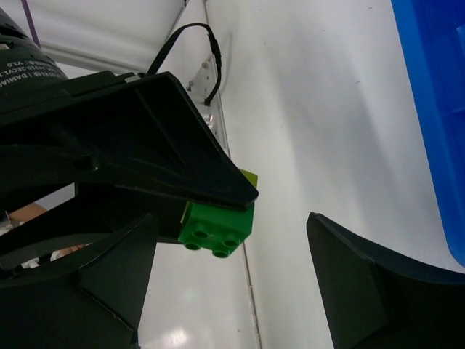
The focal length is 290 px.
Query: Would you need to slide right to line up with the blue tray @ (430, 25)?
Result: Yes.
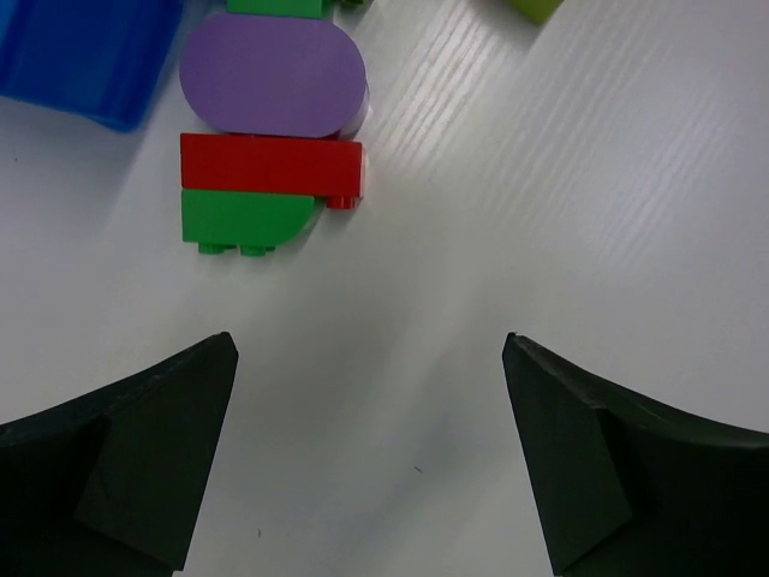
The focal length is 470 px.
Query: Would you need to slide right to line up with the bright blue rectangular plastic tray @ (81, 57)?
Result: No.
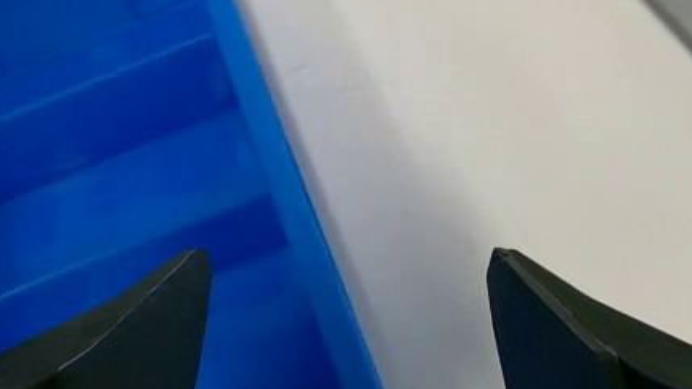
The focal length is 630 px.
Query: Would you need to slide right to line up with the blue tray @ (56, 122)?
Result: No.
